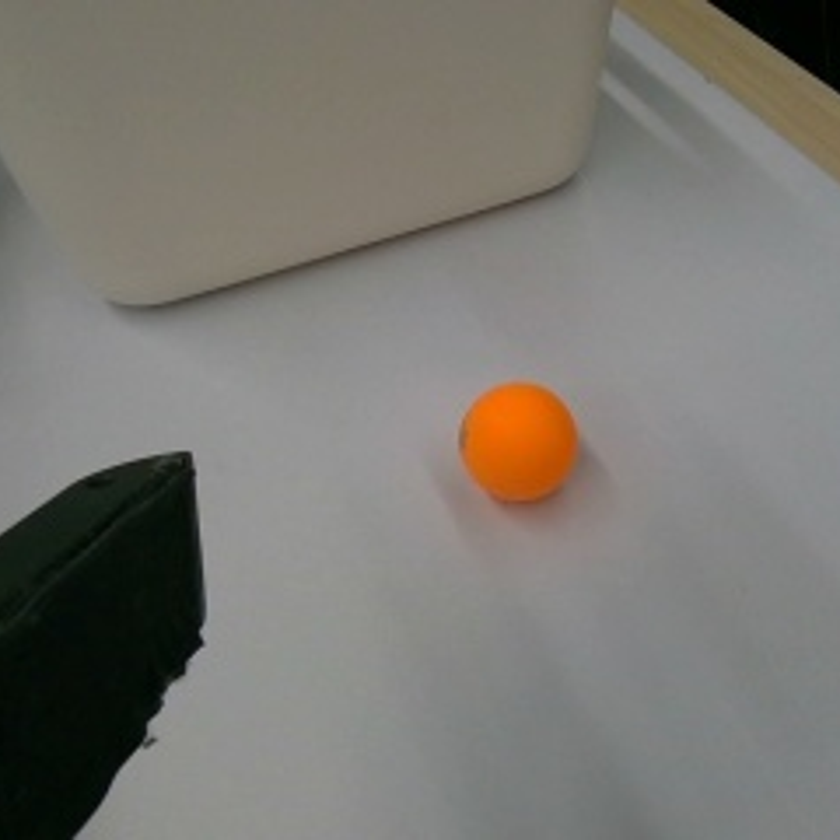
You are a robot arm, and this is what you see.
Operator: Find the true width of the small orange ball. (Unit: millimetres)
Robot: 38
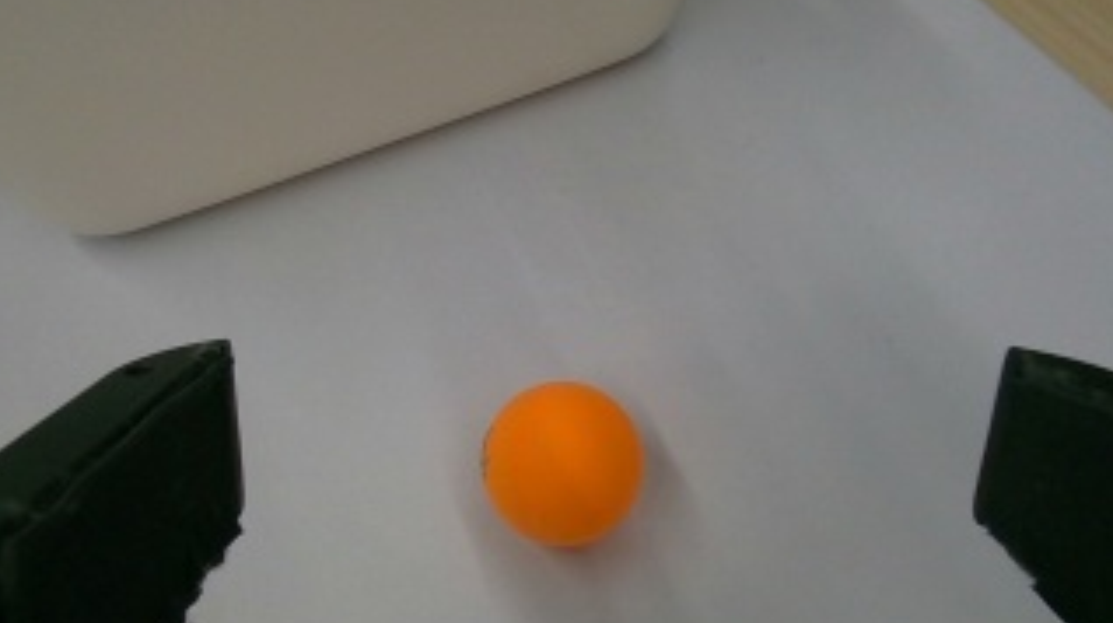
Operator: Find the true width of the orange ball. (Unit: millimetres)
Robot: 38
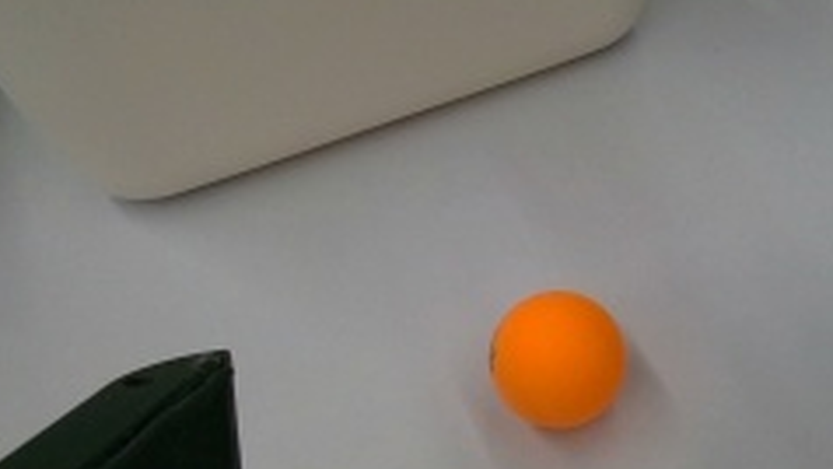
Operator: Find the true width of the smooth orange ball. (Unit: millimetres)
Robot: 38
